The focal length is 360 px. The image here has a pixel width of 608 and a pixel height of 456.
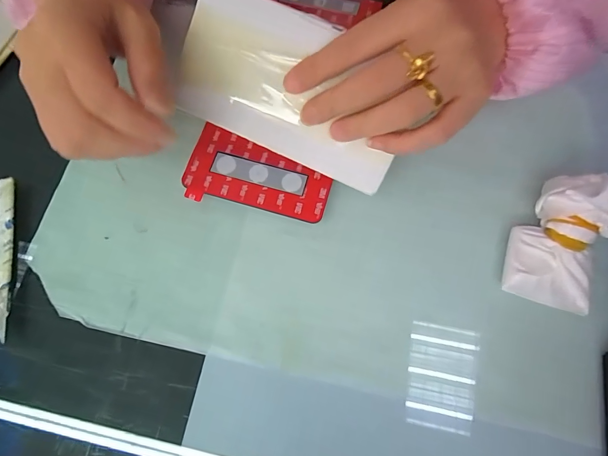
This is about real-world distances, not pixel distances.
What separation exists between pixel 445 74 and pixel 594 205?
0.114 m

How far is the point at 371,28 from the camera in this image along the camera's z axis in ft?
0.632

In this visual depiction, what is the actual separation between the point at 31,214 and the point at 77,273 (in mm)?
57

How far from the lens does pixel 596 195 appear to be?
0.697ft

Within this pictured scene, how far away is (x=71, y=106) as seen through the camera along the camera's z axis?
0.548ft

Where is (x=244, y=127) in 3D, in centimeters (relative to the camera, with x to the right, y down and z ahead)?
(-4.1, -6.8, 23.6)

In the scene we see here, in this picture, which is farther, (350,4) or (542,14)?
(350,4)

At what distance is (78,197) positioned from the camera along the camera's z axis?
0.247 m

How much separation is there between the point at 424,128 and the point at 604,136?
16.3 centimetres

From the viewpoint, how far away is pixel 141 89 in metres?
0.174

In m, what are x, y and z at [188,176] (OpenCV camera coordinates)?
(-0.081, -0.036, 0.244)

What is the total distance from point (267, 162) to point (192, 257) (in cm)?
8.3

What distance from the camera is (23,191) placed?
0.795 ft

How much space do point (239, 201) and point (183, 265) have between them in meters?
0.057

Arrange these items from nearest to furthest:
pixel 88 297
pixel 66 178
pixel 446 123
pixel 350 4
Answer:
1. pixel 446 123
2. pixel 88 297
3. pixel 66 178
4. pixel 350 4

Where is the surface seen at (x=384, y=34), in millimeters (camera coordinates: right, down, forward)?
(42, -104, 191)

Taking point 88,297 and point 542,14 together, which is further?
point 88,297

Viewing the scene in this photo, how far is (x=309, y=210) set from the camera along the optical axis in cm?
24.1

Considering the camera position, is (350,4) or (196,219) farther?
(350,4)

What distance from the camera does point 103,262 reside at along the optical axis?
9.24 inches

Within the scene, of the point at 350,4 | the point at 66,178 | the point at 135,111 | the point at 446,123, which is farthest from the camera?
the point at 350,4

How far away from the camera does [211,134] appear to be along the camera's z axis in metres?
0.254

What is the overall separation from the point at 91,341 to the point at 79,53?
16.7cm
